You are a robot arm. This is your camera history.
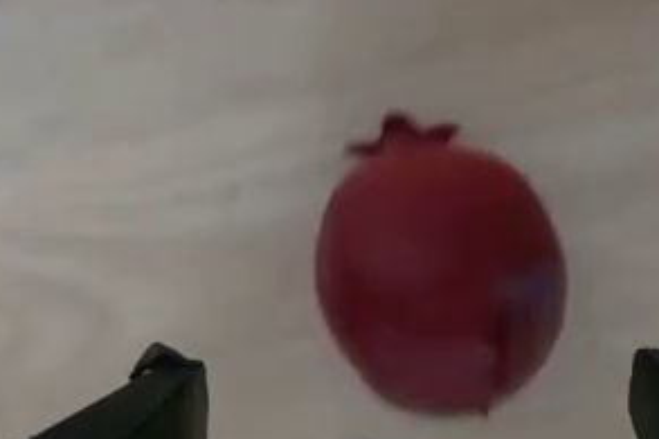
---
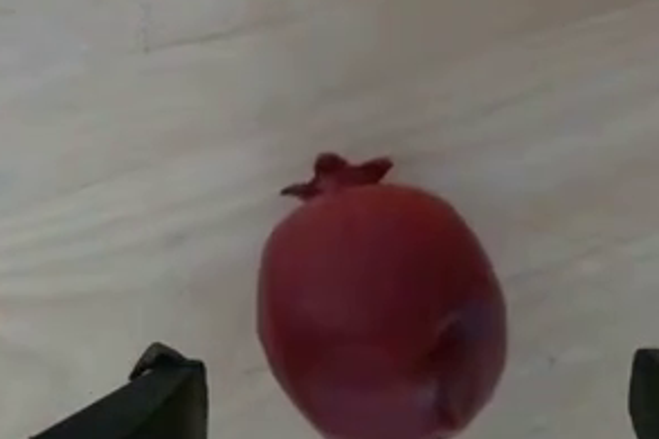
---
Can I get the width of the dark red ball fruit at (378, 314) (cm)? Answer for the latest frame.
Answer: The dark red ball fruit at (378, 314): about 4.9 cm.
